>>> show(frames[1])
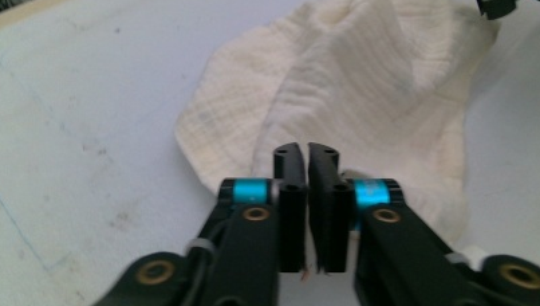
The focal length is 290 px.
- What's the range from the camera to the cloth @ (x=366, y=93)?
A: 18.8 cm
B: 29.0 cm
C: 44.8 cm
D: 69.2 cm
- A: 18.8 cm
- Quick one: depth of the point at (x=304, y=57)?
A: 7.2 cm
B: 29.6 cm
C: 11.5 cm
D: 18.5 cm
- D: 18.5 cm
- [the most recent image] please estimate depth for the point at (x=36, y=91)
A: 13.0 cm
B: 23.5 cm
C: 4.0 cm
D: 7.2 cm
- B: 23.5 cm
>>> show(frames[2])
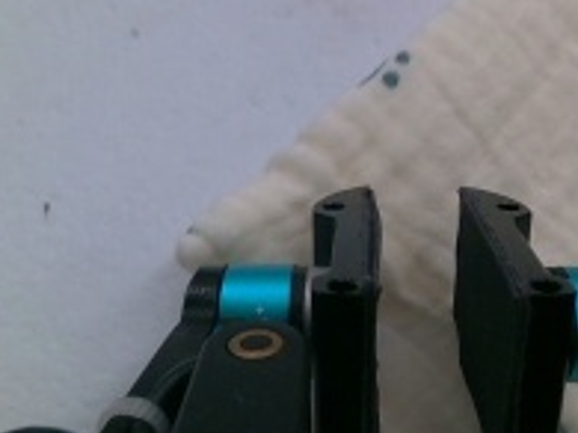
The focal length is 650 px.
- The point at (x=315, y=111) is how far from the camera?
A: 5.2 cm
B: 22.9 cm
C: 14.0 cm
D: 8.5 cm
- C: 14.0 cm
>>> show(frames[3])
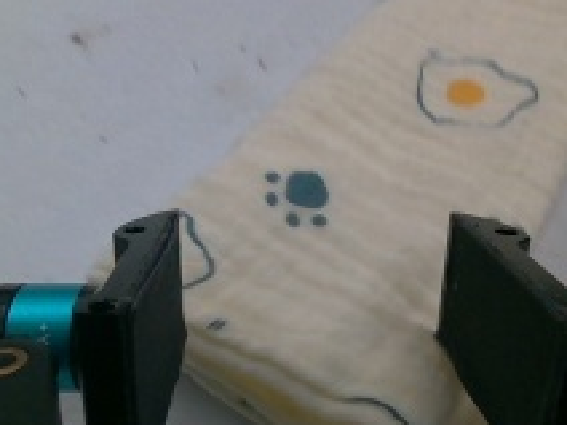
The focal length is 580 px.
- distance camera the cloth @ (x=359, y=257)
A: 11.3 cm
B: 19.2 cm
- A: 11.3 cm
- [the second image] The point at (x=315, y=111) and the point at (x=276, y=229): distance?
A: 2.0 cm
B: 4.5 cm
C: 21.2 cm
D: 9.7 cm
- B: 4.5 cm
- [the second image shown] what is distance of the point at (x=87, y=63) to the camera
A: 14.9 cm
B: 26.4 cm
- A: 14.9 cm
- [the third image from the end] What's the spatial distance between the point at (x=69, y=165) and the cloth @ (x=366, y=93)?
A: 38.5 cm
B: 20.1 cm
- B: 20.1 cm
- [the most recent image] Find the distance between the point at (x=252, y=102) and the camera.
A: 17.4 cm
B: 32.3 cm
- A: 17.4 cm
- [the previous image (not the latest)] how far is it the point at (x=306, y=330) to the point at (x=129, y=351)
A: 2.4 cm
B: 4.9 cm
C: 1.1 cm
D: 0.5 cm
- B: 4.9 cm
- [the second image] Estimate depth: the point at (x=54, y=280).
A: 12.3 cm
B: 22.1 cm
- A: 12.3 cm
